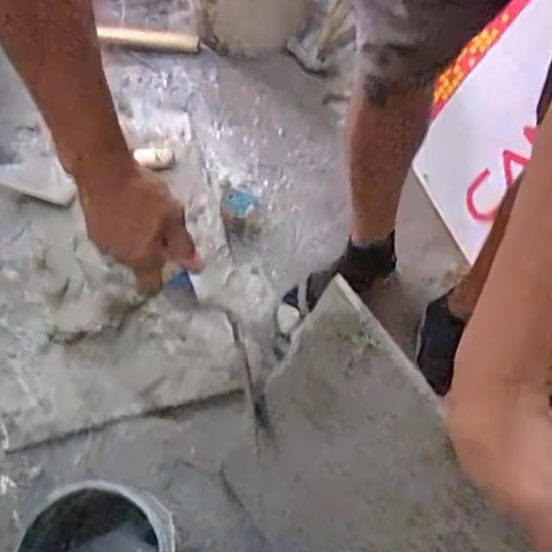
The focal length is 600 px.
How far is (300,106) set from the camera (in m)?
1.235

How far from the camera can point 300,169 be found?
1188 millimetres

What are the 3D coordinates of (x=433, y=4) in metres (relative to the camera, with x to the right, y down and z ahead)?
(0.160, -0.279, 0.663)

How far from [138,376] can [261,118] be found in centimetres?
60.0

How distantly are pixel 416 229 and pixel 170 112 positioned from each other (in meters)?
0.551

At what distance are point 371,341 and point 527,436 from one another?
101 mm

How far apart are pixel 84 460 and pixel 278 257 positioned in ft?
1.580

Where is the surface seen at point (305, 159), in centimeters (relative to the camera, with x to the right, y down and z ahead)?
(5.3, -22.1, 119.6)

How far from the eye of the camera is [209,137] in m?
1.213

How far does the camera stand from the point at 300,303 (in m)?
1.008

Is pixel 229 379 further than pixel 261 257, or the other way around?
pixel 261 257

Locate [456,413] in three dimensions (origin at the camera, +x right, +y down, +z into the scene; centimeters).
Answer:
(10.0, 7.8, 34.5)

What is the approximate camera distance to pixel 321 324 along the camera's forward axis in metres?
0.416

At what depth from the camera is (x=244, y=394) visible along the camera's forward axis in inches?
36.74

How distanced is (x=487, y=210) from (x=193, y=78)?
2.156ft

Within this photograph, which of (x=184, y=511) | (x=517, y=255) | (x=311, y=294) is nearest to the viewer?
(x=517, y=255)

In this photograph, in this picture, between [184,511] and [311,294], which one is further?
[311,294]

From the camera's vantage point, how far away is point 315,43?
4.339ft

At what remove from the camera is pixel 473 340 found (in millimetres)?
357

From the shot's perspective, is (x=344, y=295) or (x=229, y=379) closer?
(x=344, y=295)

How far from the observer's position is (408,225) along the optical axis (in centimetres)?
114.0

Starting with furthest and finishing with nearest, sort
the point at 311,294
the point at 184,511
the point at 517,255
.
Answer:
the point at 311,294, the point at 184,511, the point at 517,255

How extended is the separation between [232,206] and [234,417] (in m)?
0.410
